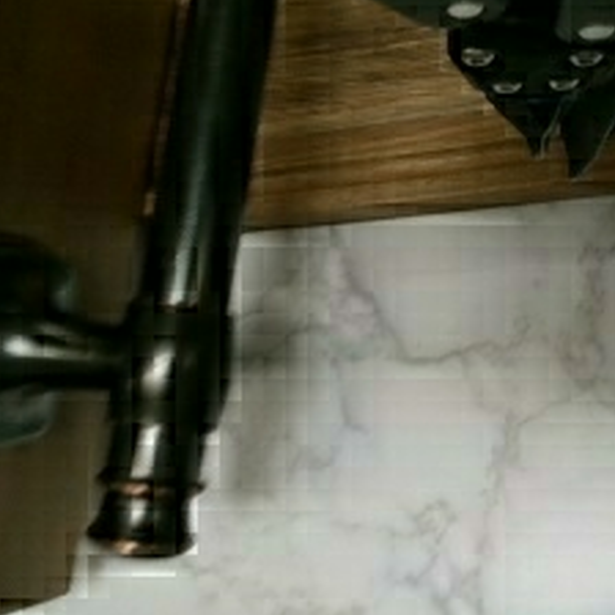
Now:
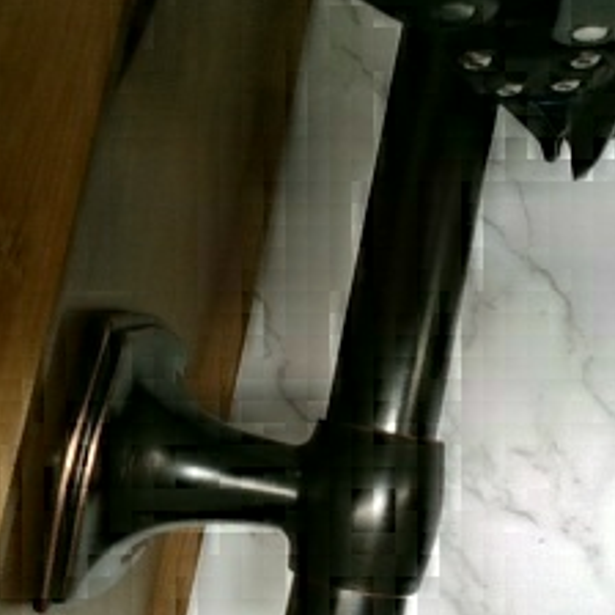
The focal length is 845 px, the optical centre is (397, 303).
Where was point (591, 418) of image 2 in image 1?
out of view
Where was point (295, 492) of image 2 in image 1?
moved
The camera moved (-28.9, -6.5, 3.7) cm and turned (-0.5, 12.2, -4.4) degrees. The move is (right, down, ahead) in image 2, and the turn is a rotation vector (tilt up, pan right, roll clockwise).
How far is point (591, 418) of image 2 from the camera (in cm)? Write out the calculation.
Match in image 1: out of view, so can't triangulate
Depth ≈ 23.4 cm
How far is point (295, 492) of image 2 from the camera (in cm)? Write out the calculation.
Match in image 1: it moved, so can't triangulate
Depth ≈ 13.0 cm
